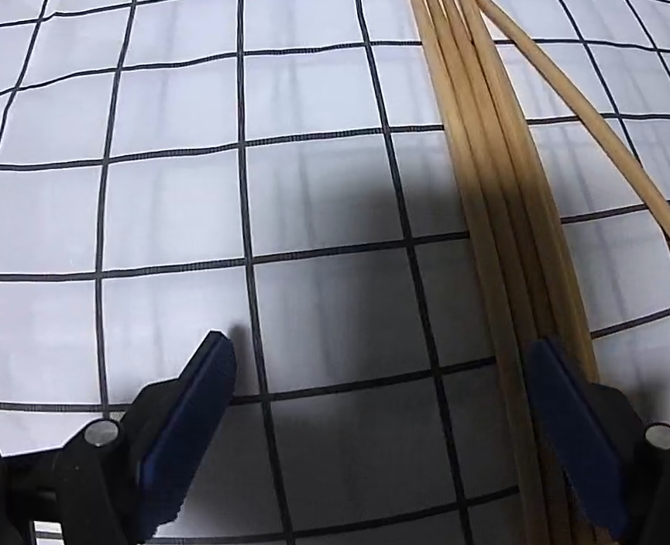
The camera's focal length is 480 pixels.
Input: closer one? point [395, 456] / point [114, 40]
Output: It's point [395, 456].
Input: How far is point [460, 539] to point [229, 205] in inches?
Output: About 4.7 inches.
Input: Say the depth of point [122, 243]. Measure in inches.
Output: Somewhere near 5.3 inches.
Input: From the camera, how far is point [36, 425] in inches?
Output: Approximately 4.6 inches.
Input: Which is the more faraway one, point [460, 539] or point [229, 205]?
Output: Point [229, 205], it's more distant.
